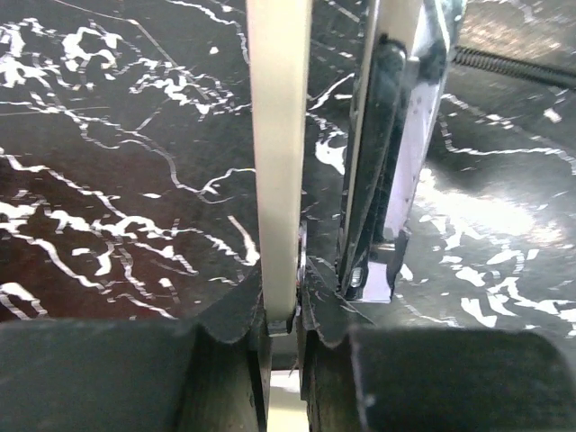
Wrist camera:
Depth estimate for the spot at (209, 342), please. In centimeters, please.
I'd estimate 4.3 cm.
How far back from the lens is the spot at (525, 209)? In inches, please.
About 7.8 in.
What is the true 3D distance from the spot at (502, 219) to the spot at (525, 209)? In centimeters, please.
Close to 1.3 cm.
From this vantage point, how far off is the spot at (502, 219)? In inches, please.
About 7.9 in from the camera.
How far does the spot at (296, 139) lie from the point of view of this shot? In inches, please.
Approximately 2.7 in.
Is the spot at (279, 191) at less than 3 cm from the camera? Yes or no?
no
